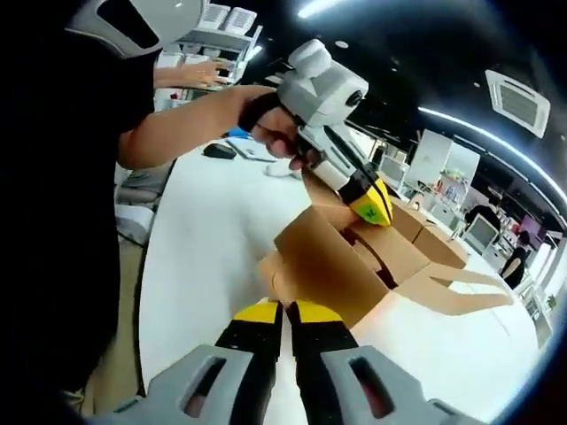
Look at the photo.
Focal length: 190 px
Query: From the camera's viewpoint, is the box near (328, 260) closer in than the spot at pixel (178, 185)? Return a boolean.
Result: True
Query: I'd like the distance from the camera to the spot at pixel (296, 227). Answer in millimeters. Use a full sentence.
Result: The spot at pixel (296, 227) has a depth from the camera of 144 mm.
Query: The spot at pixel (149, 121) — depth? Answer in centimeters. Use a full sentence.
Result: From where the picture was taken, the spot at pixel (149, 121) is about 18.1 cm away.
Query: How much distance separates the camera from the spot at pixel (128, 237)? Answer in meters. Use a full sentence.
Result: The distance between the lens and the spot at pixel (128, 237) is 0.266 m.
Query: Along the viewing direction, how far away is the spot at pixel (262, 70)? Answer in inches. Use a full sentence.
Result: Measured from the camera, the spot at pixel (262, 70) is 160.1 in away.
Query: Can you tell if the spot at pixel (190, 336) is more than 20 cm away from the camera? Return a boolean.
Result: False
